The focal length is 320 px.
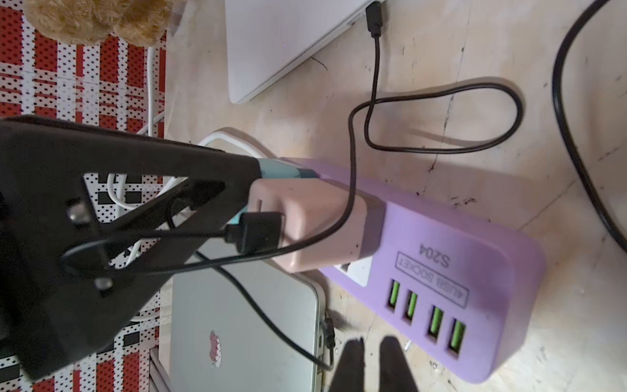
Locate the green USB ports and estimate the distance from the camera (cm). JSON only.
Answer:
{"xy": [436, 323], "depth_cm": 12.1}

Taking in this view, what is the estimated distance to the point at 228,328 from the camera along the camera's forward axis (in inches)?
12.58

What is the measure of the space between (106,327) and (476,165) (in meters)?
0.147

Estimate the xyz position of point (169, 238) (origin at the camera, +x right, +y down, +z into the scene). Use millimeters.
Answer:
(-51, 14, 128)

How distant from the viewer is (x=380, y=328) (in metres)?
0.182

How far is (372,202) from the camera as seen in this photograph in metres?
0.135

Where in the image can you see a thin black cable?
[356, 112]

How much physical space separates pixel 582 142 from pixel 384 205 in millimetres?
79

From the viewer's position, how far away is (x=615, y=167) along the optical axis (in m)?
0.093

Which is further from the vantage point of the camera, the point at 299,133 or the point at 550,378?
the point at 299,133

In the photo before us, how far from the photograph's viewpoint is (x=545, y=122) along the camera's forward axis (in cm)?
11.0

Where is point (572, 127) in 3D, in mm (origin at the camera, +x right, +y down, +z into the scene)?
(97, -24, 103)

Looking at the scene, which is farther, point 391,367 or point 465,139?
point 465,139

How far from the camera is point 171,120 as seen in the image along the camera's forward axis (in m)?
0.515

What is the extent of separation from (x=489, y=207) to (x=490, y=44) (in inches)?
2.65

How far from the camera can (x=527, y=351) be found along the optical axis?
118 millimetres

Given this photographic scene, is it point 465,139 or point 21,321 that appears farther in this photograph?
point 465,139

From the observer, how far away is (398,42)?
0.168 meters

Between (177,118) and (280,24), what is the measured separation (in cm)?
30.0
